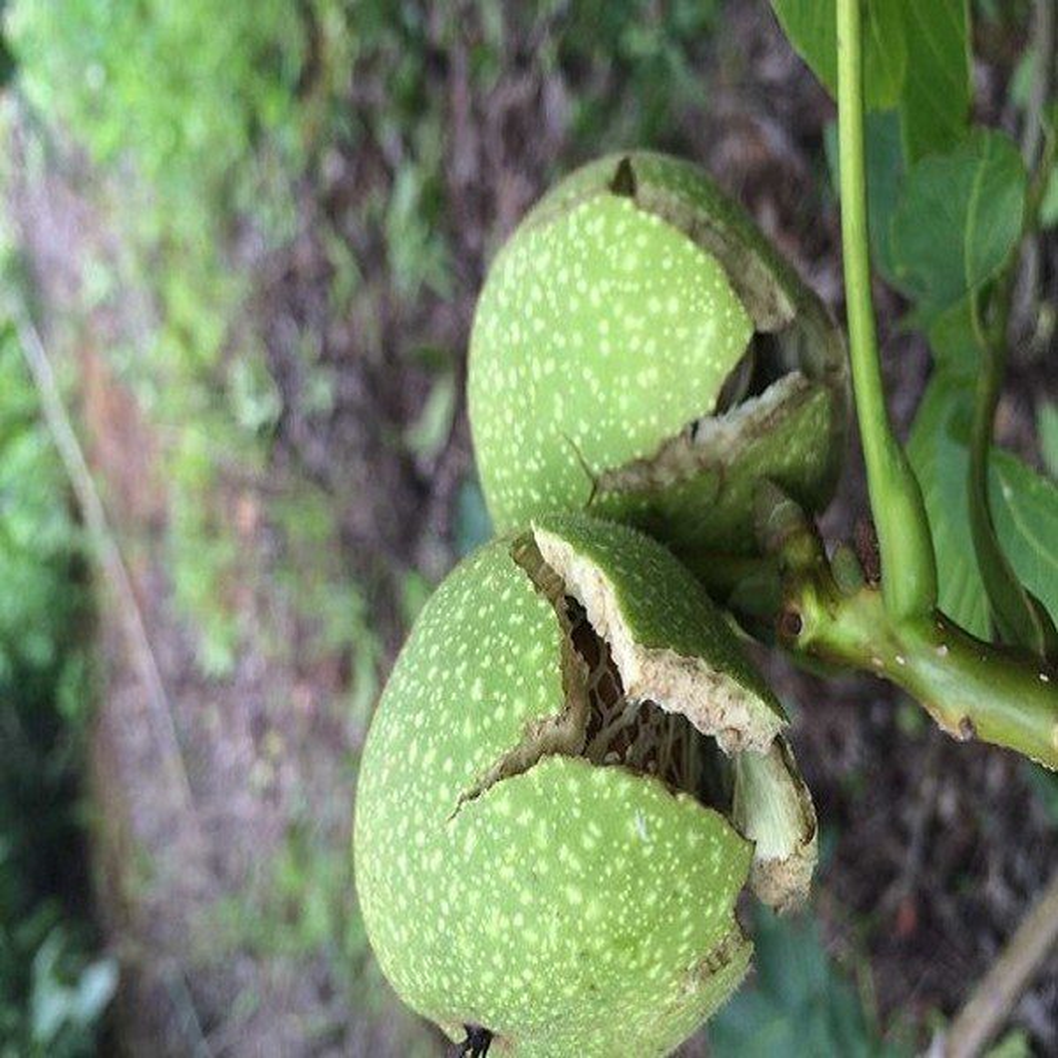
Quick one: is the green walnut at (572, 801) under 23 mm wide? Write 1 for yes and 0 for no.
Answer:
0
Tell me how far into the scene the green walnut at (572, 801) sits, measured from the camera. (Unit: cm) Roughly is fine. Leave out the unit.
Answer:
21
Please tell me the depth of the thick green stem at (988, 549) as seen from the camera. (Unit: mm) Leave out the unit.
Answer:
221
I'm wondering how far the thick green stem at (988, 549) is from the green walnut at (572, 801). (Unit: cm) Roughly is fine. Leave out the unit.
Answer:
5
